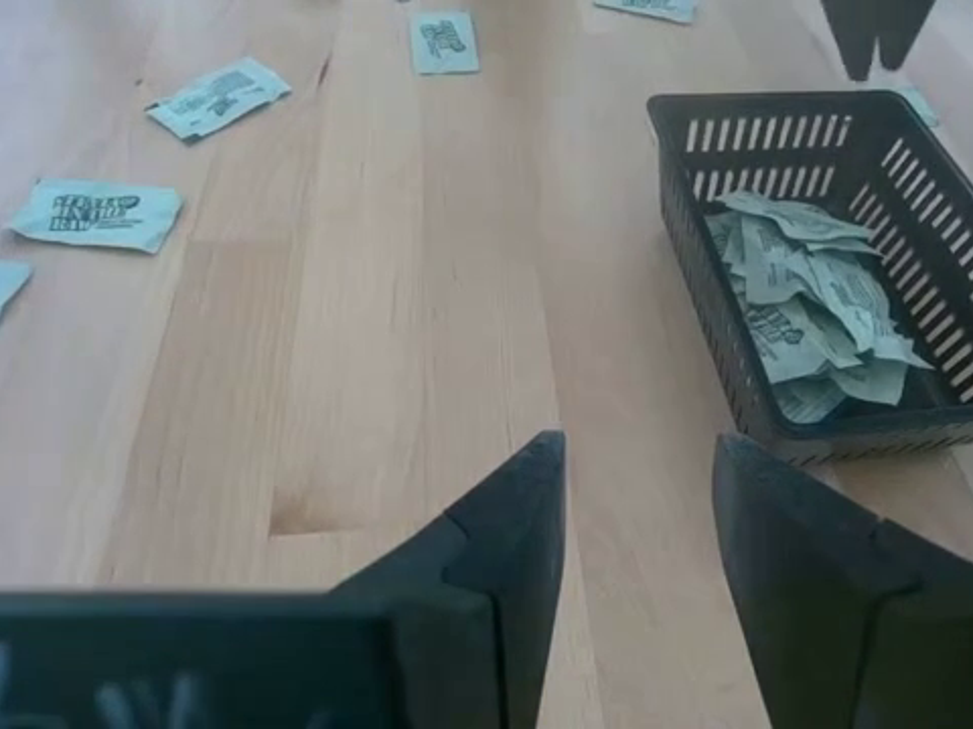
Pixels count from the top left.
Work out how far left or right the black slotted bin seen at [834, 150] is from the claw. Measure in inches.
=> Right 4.0 in
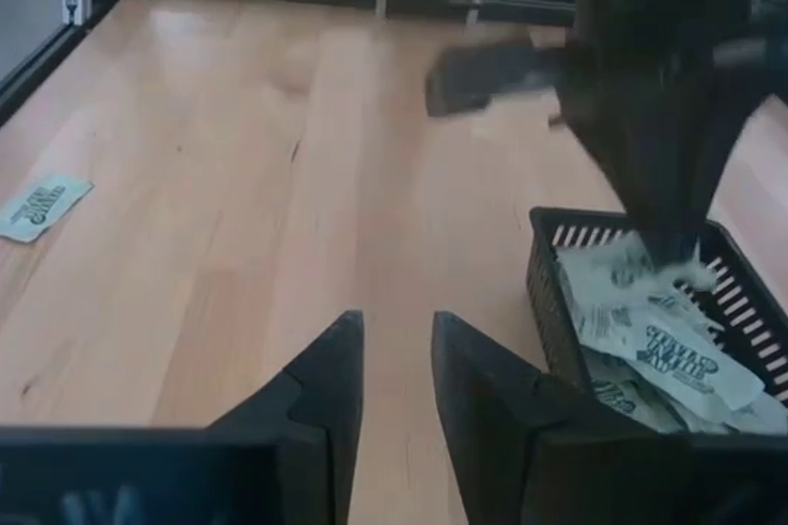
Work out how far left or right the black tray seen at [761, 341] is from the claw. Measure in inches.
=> Right 7.5 in
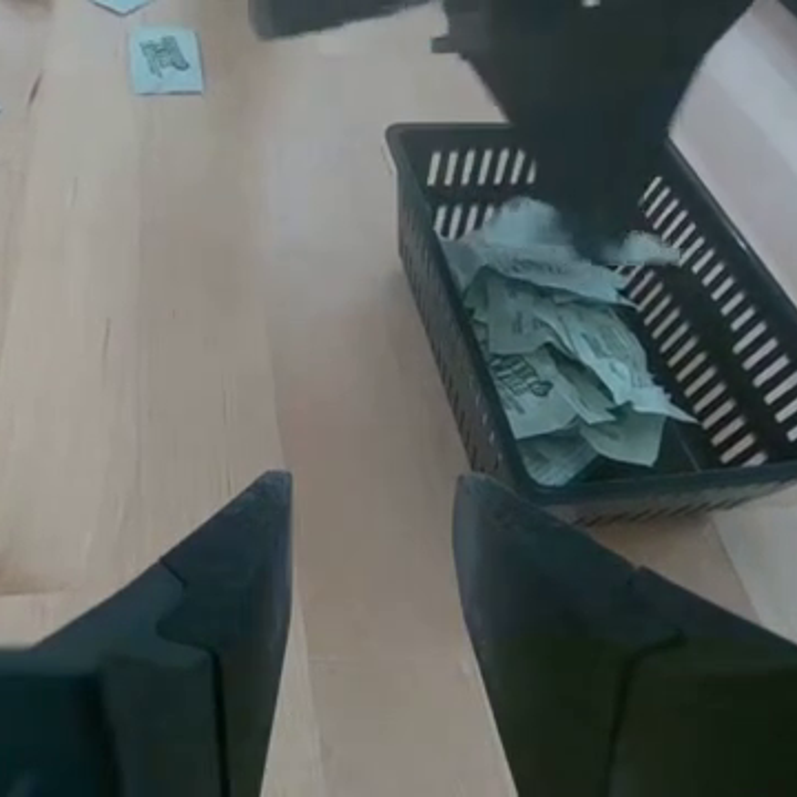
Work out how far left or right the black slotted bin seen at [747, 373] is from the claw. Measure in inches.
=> Right 5.3 in
